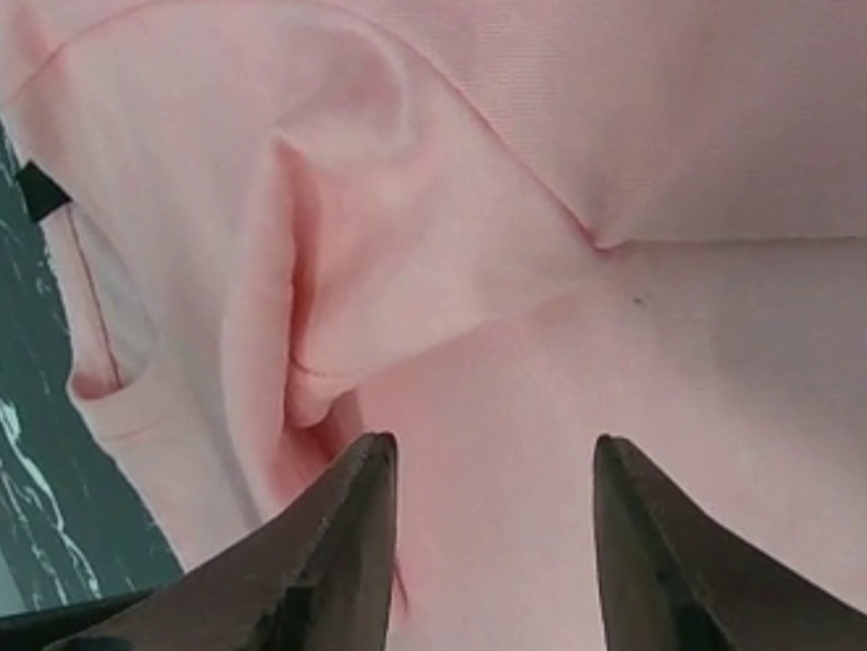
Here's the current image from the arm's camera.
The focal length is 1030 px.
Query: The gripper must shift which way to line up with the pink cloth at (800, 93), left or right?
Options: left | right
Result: right
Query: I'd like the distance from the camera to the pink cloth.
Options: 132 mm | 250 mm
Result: 132 mm
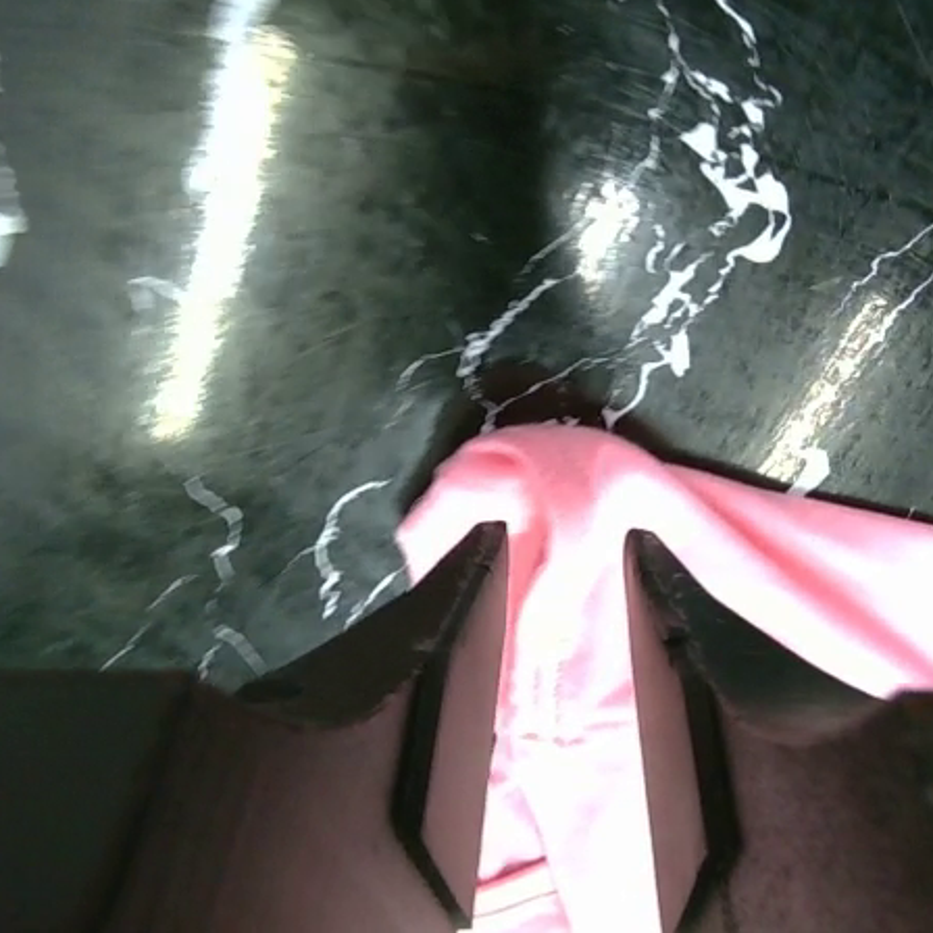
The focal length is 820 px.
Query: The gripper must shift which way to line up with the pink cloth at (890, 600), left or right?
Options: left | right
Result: right
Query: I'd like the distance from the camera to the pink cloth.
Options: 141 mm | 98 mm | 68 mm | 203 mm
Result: 203 mm
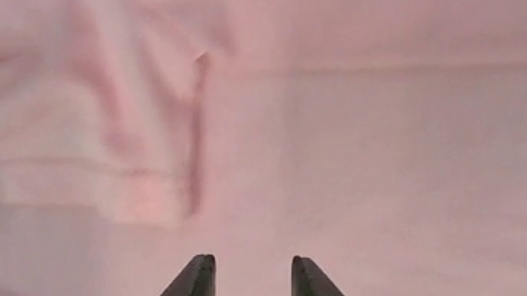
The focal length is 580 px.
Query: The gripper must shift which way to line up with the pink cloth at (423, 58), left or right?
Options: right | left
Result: right
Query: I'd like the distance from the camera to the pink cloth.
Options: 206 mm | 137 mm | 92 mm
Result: 206 mm
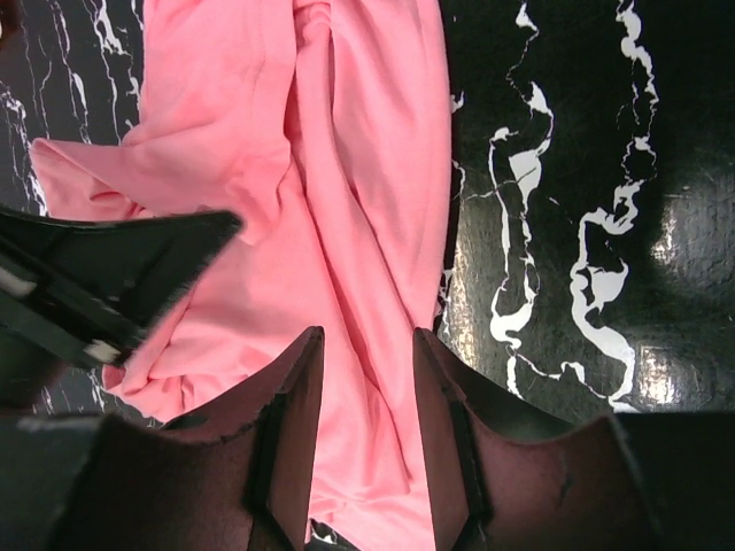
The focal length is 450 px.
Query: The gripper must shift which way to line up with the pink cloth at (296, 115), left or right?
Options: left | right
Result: left
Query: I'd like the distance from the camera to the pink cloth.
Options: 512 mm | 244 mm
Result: 244 mm
